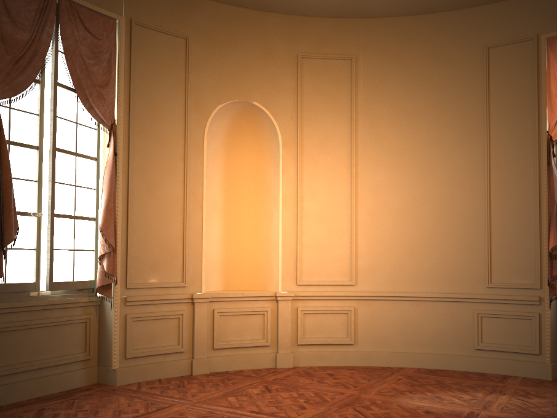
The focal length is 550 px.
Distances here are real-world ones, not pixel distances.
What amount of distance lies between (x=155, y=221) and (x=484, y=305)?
3.81 metres

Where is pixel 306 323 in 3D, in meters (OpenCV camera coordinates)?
(0.34, 1.38, 6.48)

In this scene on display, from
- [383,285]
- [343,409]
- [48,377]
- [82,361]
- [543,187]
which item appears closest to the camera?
[343,409]

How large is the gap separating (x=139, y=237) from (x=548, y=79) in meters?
4.75

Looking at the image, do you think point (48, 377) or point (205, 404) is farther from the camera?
point (48, 377)

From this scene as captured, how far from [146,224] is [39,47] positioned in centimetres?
194

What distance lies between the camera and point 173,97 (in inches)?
240

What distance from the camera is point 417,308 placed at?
6412 millimetres

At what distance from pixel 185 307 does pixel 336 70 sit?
133 inches

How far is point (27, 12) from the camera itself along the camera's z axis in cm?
491

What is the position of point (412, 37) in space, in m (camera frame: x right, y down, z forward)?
(1.64, -2.09, 6.72)

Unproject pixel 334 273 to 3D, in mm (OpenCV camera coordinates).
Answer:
(674, 786, 6560)

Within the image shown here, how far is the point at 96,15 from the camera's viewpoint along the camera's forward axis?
558 centimetres

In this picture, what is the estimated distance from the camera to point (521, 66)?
20.2 ft

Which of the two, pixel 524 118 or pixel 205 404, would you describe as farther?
pixel 524 118

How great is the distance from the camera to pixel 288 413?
175 inches

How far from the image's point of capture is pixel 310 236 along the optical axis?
6578mm

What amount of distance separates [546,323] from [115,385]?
4560 millimetres

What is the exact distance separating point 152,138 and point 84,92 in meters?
0.84

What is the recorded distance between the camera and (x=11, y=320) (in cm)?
484

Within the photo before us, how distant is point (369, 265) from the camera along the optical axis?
6556 millimetres

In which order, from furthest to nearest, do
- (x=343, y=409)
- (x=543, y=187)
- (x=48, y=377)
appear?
(x=543, y=187) → (x=48, y=377) → (x=343, y=409)

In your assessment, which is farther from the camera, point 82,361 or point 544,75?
point 544,75
